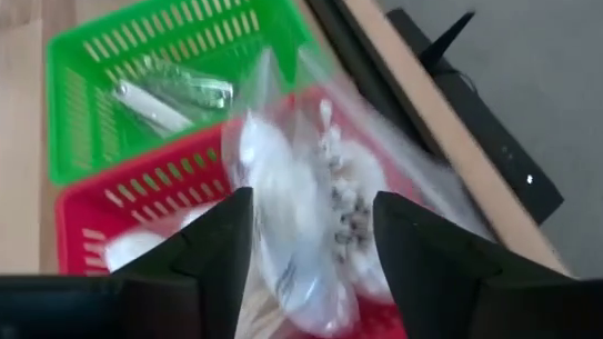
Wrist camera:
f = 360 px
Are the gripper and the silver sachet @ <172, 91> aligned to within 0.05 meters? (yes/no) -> No
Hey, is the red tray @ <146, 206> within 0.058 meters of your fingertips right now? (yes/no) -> No
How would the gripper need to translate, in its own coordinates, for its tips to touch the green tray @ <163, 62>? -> Left 0.094 meters, up 0.017 meters, forward 0.166 meters
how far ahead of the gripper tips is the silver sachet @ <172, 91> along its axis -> 0.151 meters
